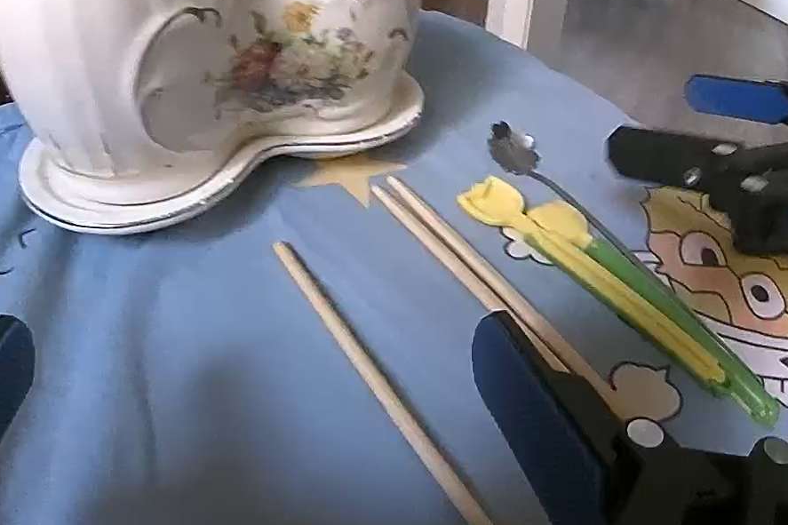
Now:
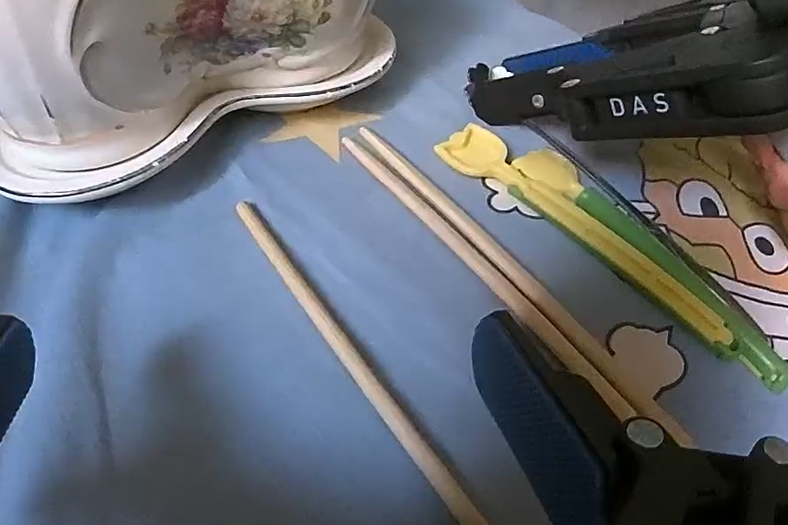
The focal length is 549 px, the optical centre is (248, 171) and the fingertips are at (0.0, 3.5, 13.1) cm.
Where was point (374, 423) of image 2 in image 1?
[399, 445]
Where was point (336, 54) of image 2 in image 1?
[369, 107]
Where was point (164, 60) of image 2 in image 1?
[216, 107]
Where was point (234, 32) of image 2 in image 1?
[280, 83]
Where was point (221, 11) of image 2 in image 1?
[269, 63]
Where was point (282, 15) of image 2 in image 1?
[324, 70]
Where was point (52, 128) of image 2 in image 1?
[107, 163]
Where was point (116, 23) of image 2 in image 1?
[178, 71]
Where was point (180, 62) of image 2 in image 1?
[229, 109]
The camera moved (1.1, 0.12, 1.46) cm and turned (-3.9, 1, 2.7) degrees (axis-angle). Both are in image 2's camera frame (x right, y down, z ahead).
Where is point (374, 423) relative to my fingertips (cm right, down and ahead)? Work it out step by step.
In image 1: (399, 445)
Lens distortion: too large to triangulate
Depth by eye ≈ 12.5 cm
Right of the camera ≈ 3.2 cm
Down from the camera ≈ 6.3 cm
From the fingertips = (right, down, depth) − fingertips = (3.2, 6.3, 12.5) − (0.0, 3.5, 13.1) = (3.2, 2.8, -0.6) cm
Is that point where the fingertips would close? no
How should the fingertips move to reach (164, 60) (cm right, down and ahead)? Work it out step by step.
In image 1: (216, 107)
Lens distortion: small
Corrected for the turn = (216, 107) rotated by (3.9, -1, -2.7) degrees = (202, 71)
Disparity in x = 202 − 164 = 38 px
Pixels from centre = 202 − 248 = -46 px
Depth = (focal length × move right − pixels from centre × move ahead) ÷ disparity = (549 × 1.1 − (-46) × 1.46) ÷ 38 = (603.9 − (-67.16)) ÷ 38 = 671.06 ÷ 38 = 17.7 cm
Right of the camera ≈ -2.8 cm
Down from the camera ≈ -3.7 cm
From the fingertips = (right, down, depth) − fingertips = (-2.8, -3.7, 17.7) − (0.0, 3.5, 13.1) = (-2.8, -7.2, 4.6) cm
Is that point where the fingertips would close? no
